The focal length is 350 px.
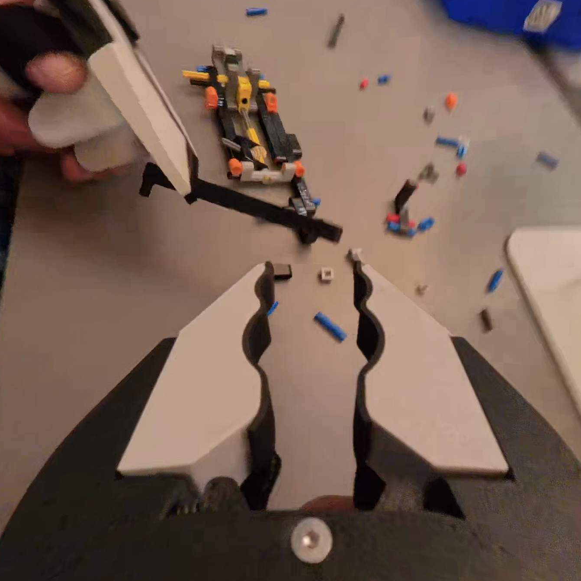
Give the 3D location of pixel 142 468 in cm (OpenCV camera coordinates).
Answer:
(-2.6, 3.2, 6.3)

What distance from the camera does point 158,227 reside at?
23.0 centimetres

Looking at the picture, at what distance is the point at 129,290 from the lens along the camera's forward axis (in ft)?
0.680

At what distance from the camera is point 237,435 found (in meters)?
0.068

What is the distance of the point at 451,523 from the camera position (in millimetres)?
49

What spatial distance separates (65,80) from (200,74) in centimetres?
15.1

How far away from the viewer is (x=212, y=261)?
0.227 m

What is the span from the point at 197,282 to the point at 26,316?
3.39 inches

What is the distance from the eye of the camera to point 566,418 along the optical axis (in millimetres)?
230

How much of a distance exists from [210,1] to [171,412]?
0.423 meters

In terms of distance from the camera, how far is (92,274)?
20.7cm

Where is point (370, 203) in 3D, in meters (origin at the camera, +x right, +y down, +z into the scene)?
(0.067, -0.070, 0.281)

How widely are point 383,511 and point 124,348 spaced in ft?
0.560

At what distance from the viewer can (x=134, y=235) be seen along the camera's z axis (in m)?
0.224

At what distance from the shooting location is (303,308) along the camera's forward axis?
225 millimetres

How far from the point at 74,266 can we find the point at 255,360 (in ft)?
0.514

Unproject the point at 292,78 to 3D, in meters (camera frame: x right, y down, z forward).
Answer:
(0.004, -0.197, 0.332)

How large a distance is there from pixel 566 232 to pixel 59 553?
410mm
